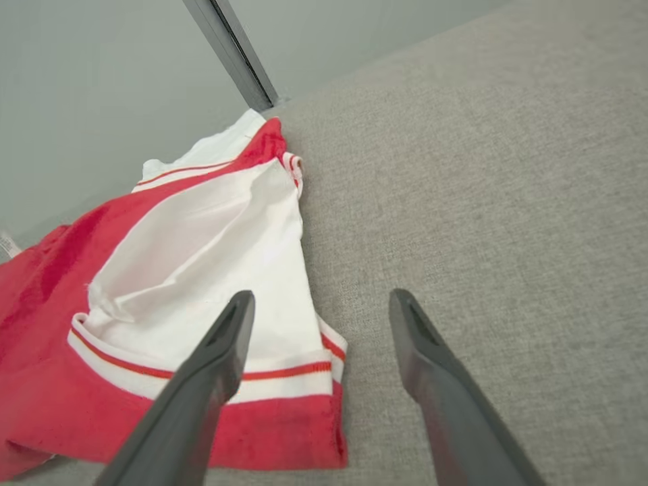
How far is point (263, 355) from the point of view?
0.130 metres

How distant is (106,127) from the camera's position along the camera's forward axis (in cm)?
68.6

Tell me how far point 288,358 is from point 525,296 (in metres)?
0.093

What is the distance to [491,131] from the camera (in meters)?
0.190

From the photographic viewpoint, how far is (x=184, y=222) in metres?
0.174

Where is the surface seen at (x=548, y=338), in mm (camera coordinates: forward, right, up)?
(117, 78, -33)

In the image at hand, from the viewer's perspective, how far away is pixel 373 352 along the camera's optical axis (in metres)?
0.137

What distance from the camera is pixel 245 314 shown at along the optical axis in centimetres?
9.1

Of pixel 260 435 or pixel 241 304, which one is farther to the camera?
pixel 260 435

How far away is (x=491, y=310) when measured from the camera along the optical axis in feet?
0.425

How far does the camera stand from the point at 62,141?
0.703 metres

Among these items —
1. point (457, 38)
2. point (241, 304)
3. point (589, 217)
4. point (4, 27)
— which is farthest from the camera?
point (4, 27)

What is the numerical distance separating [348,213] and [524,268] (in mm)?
91

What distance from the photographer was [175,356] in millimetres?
144

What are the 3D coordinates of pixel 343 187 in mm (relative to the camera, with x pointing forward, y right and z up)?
(206, 12, 34)

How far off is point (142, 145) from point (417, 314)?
0.798 metres

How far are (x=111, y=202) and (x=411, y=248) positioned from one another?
0.832 feet

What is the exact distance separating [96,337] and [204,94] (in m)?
0.607

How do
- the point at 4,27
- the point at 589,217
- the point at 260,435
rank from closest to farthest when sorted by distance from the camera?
the point at 260,435 < the point at 589,217 < the point at 4,27

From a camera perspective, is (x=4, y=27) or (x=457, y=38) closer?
(x=457, y=38)

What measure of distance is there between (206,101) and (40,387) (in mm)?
620

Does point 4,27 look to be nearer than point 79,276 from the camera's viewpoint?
No

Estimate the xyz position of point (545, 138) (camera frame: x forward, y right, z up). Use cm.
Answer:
(17.2, 11.4, 5.4)
